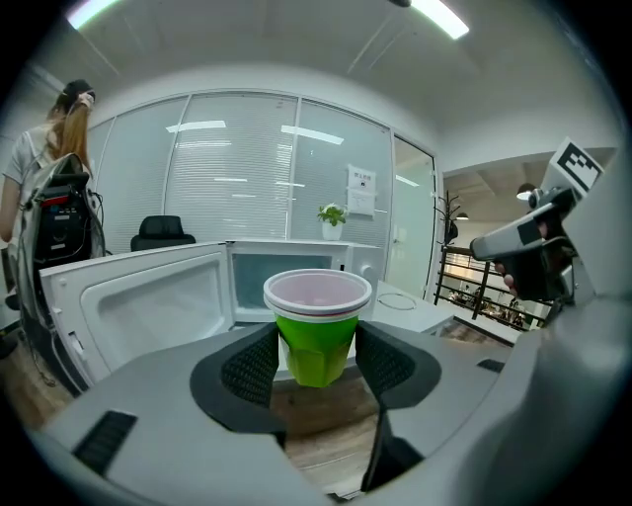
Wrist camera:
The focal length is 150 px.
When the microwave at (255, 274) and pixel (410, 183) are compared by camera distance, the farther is pixel (410, 183).
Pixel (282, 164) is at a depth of 118.3 cm.
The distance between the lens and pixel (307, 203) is 129.7 cm.
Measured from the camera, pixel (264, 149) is 111.8 cm away.
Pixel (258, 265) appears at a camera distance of 42.7 cm.
